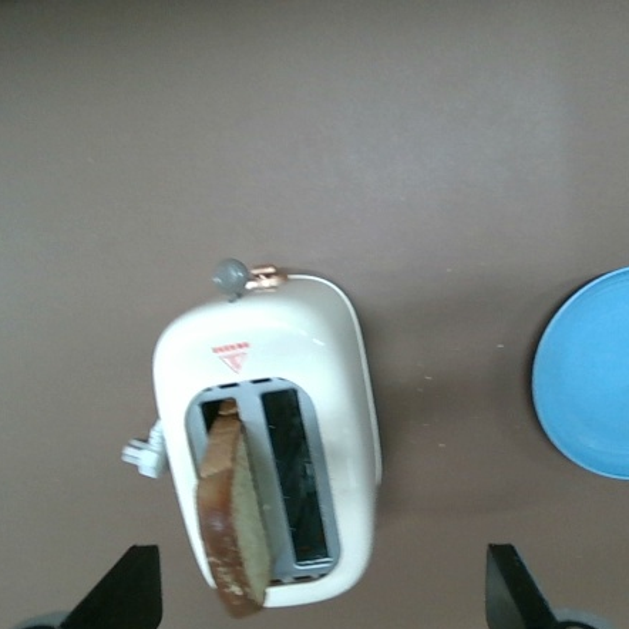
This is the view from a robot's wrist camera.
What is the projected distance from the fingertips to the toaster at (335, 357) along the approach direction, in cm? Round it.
Approximately 20 cm.
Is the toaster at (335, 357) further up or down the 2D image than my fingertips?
Up.
